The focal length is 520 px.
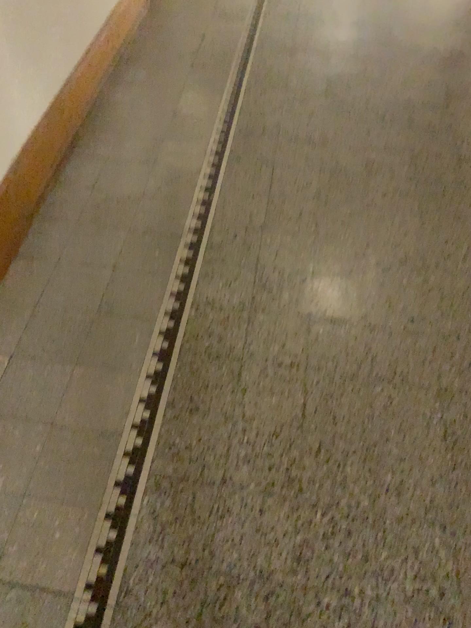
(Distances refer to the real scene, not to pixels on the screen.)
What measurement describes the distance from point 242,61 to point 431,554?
2487 millimetres

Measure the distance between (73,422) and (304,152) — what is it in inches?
59.5

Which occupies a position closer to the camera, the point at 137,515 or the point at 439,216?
the point at 137,515

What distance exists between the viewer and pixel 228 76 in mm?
2688

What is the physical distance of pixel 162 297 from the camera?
1762 millimetres

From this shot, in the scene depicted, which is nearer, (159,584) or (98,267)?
(159,584)

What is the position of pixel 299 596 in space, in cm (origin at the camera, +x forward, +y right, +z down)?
(123, 15, 68)

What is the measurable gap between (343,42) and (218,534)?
274cm

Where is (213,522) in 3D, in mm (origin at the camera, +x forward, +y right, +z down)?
(1317, -53, 546)

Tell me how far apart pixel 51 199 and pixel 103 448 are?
109cm

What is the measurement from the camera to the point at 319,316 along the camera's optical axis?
1733mm

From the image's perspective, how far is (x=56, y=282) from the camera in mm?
1789

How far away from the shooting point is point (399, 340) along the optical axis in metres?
1.68

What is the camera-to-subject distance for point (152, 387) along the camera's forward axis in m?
1.55

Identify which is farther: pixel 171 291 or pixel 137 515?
pixel 171 291

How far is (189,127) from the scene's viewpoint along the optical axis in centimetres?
239

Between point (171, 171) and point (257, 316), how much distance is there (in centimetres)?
83

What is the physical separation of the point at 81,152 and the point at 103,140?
0.40ft

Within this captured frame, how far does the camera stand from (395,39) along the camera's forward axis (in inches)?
118

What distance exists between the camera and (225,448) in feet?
4.72

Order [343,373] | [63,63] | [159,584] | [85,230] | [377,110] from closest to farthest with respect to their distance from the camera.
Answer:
1. [159,584]
2. [343,373]
3. [85,230]
4. [63,63]
5. [377,110]

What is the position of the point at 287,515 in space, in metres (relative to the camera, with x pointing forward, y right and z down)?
(1.34, 0.14, 0.53)

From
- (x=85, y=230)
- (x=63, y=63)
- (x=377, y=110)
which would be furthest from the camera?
(x=377, y=110)
